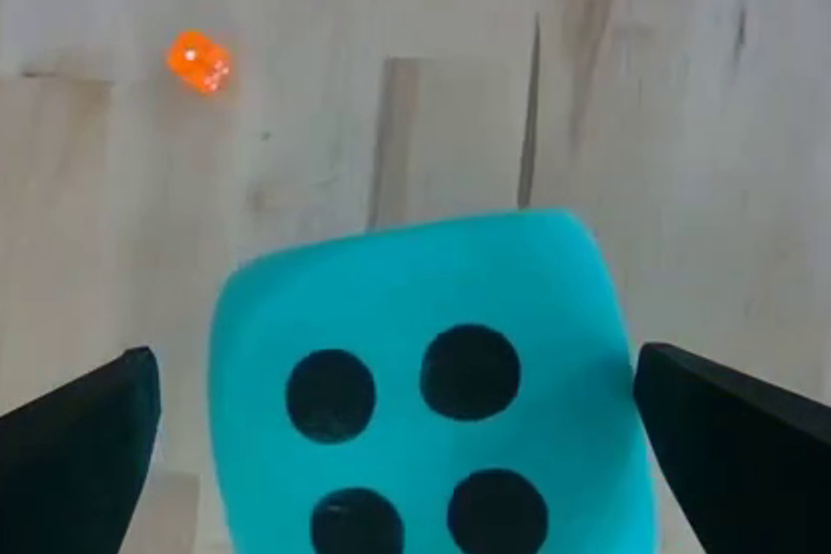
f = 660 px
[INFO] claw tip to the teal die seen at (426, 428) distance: 1.0 centimetres.
